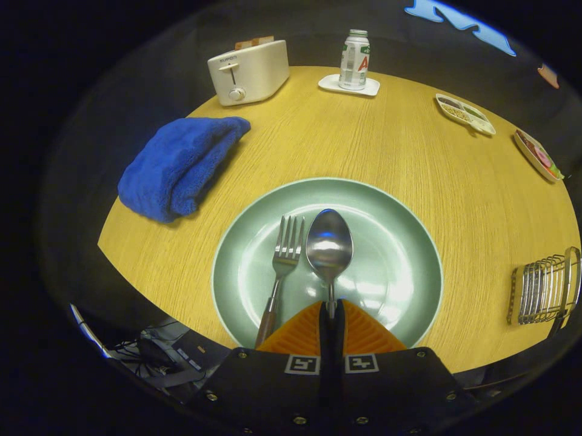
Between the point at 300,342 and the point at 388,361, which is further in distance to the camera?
the point at 300,342

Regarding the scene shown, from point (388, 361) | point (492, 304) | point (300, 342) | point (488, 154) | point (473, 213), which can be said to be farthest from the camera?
point (488, 154)

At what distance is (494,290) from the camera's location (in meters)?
0.12

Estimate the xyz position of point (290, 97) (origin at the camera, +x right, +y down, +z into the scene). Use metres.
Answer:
(-0.016, -0.280, 0.334)

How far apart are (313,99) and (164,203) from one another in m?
0.33

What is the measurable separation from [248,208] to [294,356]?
0.460ft

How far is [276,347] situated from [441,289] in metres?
0.13

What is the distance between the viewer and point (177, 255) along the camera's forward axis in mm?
200

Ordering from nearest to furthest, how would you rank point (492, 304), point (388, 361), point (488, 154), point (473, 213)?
point (388, 361) → point (492, 304) → point (473, 213) → point (488, 154)

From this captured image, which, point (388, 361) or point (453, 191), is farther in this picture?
point (453, 191)

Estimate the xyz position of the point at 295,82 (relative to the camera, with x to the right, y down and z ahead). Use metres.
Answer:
(-0.013, -0.381, 0.381)

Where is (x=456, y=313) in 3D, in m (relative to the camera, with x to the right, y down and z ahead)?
(0.155, 0.110, 0.121)

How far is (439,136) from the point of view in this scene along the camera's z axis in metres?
0.25

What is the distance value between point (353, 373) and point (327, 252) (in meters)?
0.11

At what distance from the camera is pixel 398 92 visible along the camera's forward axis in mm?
330

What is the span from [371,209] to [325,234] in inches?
2.23

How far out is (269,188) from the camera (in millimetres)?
223

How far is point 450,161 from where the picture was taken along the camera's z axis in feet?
0.71

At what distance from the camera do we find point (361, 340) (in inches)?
3.10

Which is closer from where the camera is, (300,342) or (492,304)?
(300,342)

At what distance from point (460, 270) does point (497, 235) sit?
0.09m

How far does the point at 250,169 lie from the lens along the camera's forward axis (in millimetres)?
241

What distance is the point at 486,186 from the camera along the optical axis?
18.8 cm
